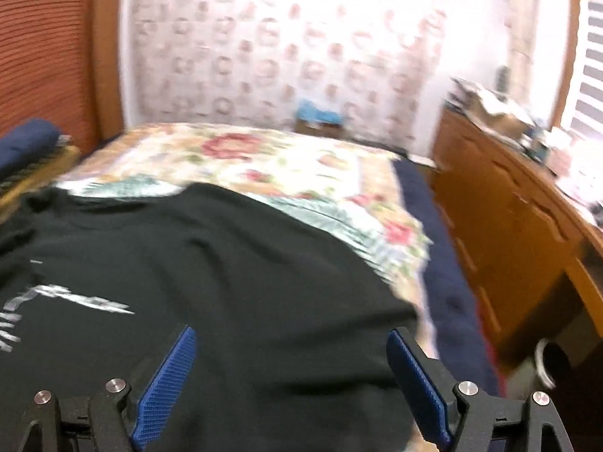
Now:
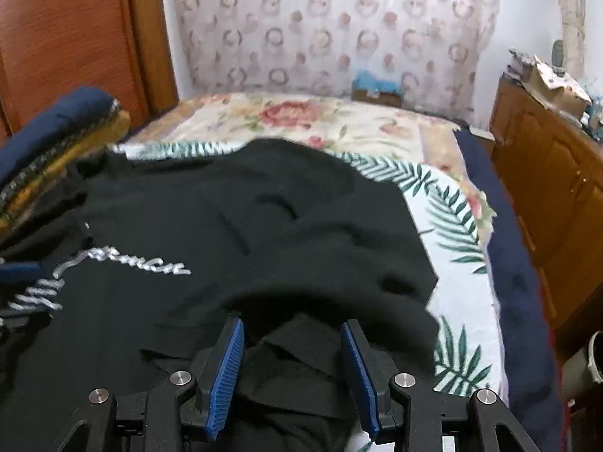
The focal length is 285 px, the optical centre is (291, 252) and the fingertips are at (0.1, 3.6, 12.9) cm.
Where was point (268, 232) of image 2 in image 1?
[203, 276]
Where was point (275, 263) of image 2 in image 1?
[209, 305]
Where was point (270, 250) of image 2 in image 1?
[204, 293]
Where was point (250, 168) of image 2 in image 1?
[186, 215]
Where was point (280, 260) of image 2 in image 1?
[213, 302]
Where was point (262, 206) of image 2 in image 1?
[197, 251]
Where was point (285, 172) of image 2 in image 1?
[219, 219]
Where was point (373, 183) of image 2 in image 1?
[299, 225]
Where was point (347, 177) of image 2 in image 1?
[275, 223]
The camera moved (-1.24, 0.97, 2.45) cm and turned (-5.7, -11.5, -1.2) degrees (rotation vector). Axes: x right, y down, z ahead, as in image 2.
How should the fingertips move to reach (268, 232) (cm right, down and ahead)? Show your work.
Match in image 1: (203, 276)
Lens distortion: too large to triangulate
Depth by eye ≈ 20.4 cm
Right of the camera = (x − centre x) × depth ÷ focal length = (268 − 291) × 20.4 ÷ 285 = -1.6 cm
Down from the camera = (y − centre y) × depth ÷ focal length = (232 − 252) × 20.4 ÷ 285 = -1.4 cm
Offset = (right, down, depth) − fingertips = (-1.6, -1.4, 20.4) − (0.1, 3.6, 12.9) = (-1.7, -5.0, 7.5) cm
Between the fingers? no
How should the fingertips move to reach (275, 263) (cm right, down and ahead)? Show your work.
Match in image 1: (209, 305)
Lens distortion: too large to triangulate
Depth by eye ≈ 15.6 cm
Right of the camera = (x − centre x) × depth ÷ focal length = (275 − 291) × 15.6 ÷ 285 = -0.9 cm
Down from the camera = (y − centre y) × depth ÷ focal length = (263 − 252) × 15.6 ÷ 285 = 0.6 cm
Offset = (right, down, depth) − fingertips = (-0.9, 0.6, 15.6) − (0.1, 3.6, 12.9) = (-1.0, -3.0, 2.7) cm
Between the fingers? no
